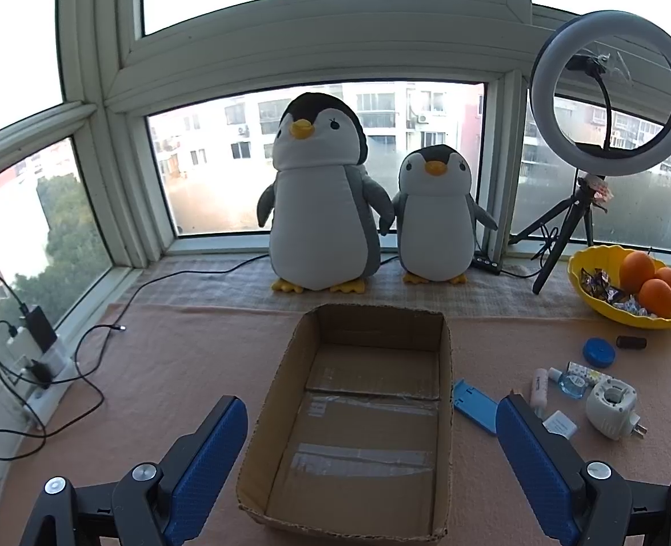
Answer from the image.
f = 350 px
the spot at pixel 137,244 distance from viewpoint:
0.672 meters
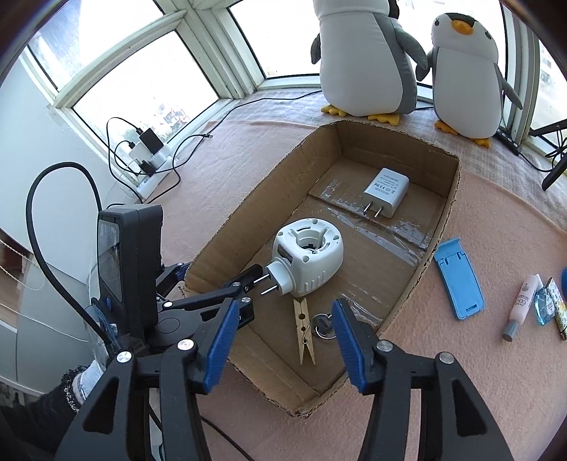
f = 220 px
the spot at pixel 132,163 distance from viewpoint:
0.418 meters
